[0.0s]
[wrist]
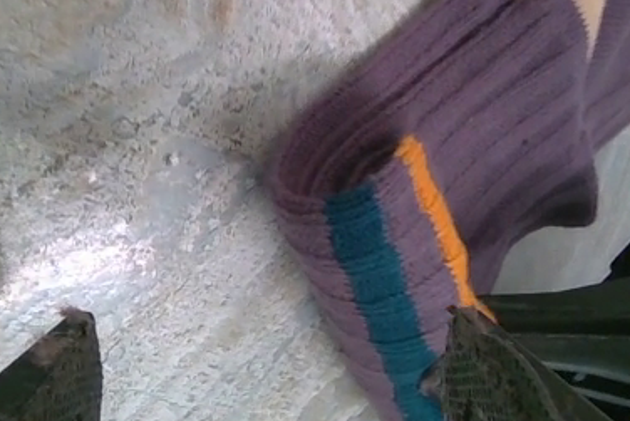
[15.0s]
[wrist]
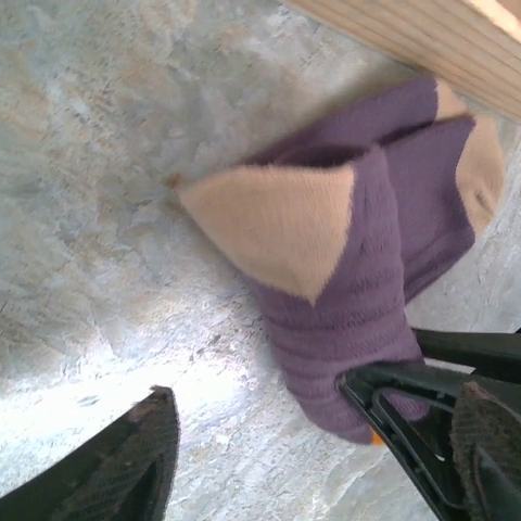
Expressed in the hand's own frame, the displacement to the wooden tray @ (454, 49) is 5 centimeters right, 7 centimeters up and 10 centimeters forward.
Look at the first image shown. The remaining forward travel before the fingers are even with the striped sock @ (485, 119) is 8 centimeters.
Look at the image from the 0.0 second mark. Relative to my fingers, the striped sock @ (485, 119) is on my right.
